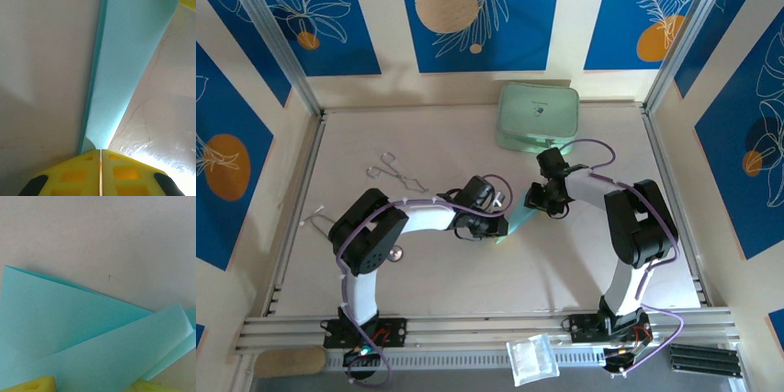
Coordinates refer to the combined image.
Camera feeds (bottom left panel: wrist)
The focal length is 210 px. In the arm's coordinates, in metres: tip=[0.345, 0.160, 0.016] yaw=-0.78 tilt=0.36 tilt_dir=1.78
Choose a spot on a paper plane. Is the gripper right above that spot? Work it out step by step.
Paper plane: at (80, 334)
Going straight down, the gripper lands at: (92, 386)
Gap right in the picture ≈ -0.006 m
Gap up in the picture ≈ 0.023 m
Picture right, in the arm's axes = (cos(yaw), sin(yaw)) = (cos(-0.78), sin(-0.78)) = (0.711, -0.703)
Picture up, in the arm's axes = (-sin(yaw), cos(yaw)) = (0.703, 0.711)
Move = gap right · picture right + gap up · picture up = -0.006 · (0.711, -0.703) + 0.023 · (0.703, 0.711) = (0.012, 0.021) m
Target = tip + move = (0.345, 0.160) + (0.012, 0.021) = (0.357, 0.181) m
Distance to move = √(0.012² + 0.021²) = 0.024 m
Lined up (within 0.02 m)? 0.024 ≥ 0.02, so no
